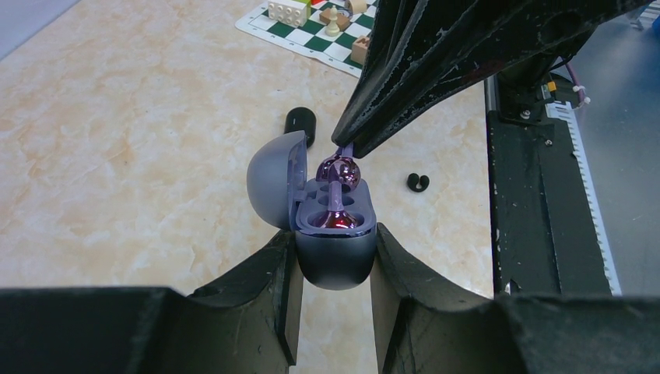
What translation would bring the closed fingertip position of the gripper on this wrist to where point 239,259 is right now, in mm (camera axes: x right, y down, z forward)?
(-99, 55, 195)

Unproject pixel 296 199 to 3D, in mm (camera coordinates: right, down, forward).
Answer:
(-13, 4, 114)

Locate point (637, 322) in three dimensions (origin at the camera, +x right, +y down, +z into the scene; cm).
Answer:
(2.9, 1.3, 3.2)

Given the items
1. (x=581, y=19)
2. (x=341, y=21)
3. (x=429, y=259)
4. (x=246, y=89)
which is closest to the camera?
(x=581, y=19)

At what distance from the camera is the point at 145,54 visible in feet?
1.690

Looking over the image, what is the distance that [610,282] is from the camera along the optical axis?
355mm

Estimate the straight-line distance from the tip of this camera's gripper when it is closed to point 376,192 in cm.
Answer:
25.9

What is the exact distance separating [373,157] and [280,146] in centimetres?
33.1

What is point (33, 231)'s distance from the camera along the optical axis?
345mm

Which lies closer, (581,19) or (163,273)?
(581,19)

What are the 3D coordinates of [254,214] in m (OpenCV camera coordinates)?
(-0.090, 0.031, 0.375)

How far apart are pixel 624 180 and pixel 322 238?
0.512 metres

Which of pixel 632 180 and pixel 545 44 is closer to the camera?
pixel 545 44

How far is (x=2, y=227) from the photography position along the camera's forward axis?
0.345 meters

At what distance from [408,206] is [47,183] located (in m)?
0.413

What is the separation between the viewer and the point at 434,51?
9.9 cm

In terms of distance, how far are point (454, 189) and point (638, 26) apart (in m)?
0.610

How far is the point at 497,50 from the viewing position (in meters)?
0.094

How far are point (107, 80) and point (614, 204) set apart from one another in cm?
69.9

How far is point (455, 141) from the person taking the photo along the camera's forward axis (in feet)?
1.508

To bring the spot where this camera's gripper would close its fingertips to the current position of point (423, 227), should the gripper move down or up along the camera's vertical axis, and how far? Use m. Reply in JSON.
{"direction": "down", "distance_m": 0.027}

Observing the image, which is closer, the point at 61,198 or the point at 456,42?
the point at 456,42

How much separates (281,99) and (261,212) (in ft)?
1.325

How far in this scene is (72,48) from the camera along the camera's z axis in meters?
0.510

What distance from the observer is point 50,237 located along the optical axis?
13.48 inches

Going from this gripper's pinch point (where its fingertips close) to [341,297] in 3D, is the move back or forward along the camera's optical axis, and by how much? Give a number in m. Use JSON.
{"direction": "forward", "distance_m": 0.182}

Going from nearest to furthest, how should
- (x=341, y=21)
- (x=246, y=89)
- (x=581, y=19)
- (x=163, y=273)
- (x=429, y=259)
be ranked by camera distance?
(x=581, y=19) < (x=163, y=273) < (x=429, y=259) < (x=246, y=89) < (x=341, y=21)
